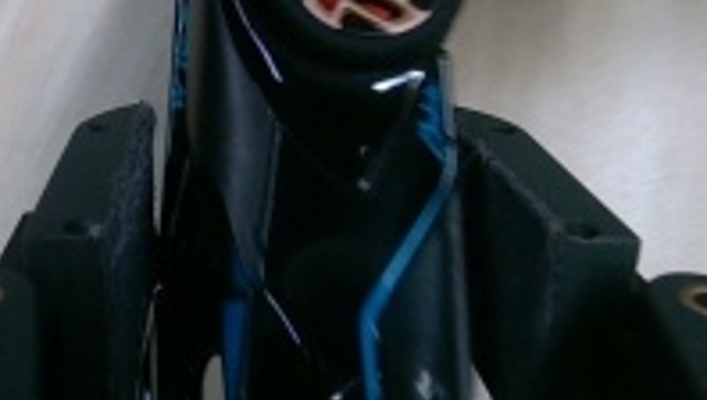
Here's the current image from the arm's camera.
Please tell me whether the surface at (633,187) or the glossy black toy at (308,312) is farther from the camera.
The surface at (633,187)

How much distance separates the camera from the surface at (258,126)? (Unit: cm)
About 7.7 centimeters

Checking: how far is the surface at (415,301) from my camera right now? (Unit: cm)
About 7.8 centimeters

